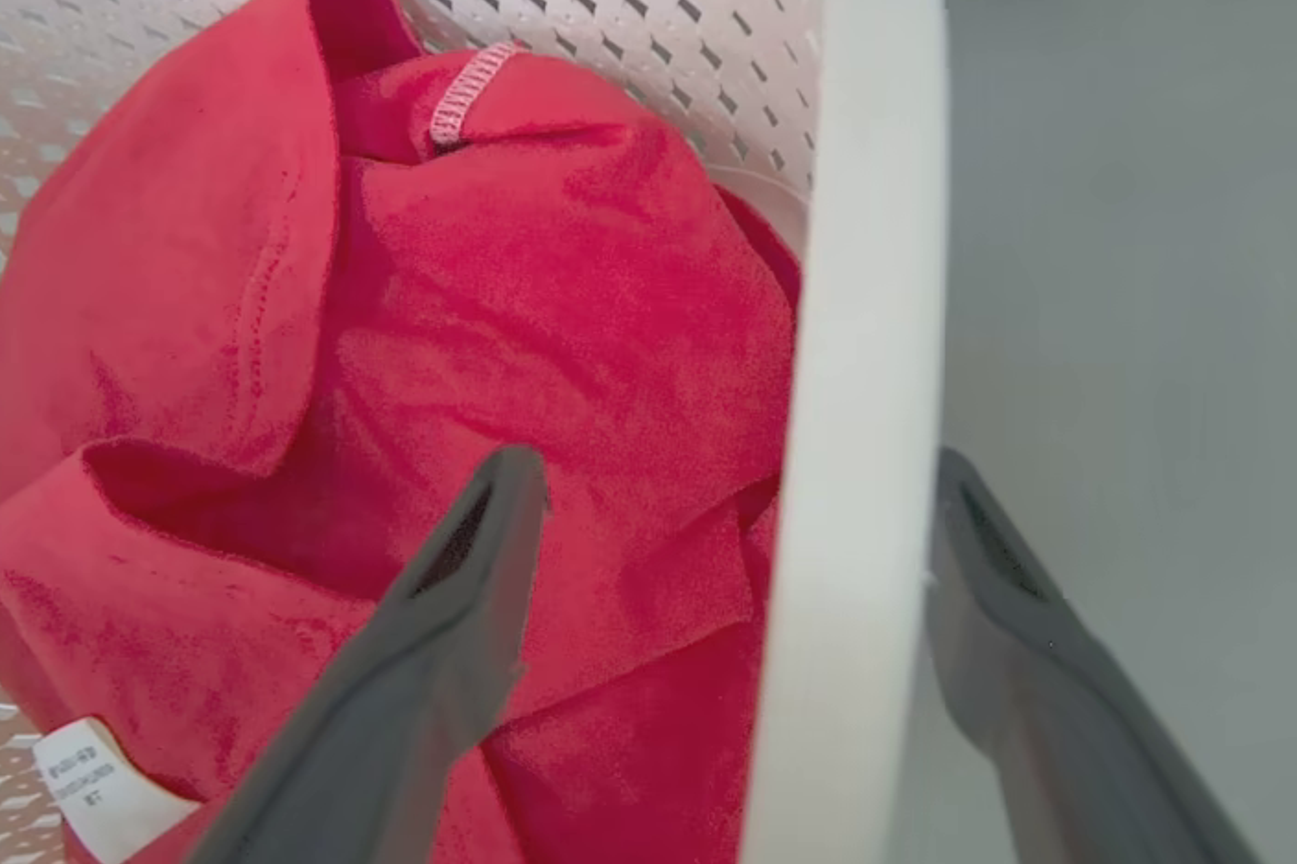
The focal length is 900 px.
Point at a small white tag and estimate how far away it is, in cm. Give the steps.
Pixel: (115, 804)
Edge pixels: (68, 725), (152, 841)
Apparent span = √((152 − 68)² + (841 − 725)²) = 143 px
True span ≈ 2.8 cm
Distance = focal length × true span ÷ apparent span = 900 × 2.8 ÷ 143 = 17.6 cm
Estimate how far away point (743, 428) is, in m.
0.174
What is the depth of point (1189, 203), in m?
0.205
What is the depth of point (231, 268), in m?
0.176
